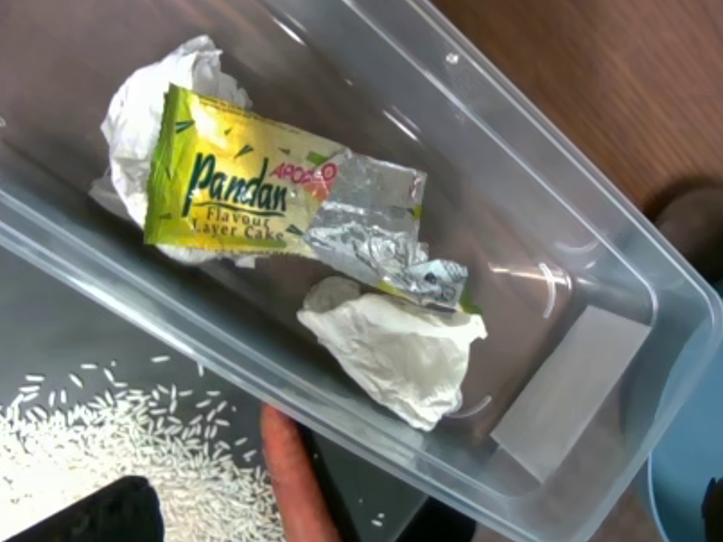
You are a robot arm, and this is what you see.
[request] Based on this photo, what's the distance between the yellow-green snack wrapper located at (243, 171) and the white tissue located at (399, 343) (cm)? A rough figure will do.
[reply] 10 centimeters
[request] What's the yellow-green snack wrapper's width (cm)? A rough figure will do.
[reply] 7 centimeters
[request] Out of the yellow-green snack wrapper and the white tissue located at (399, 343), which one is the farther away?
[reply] the white tissue
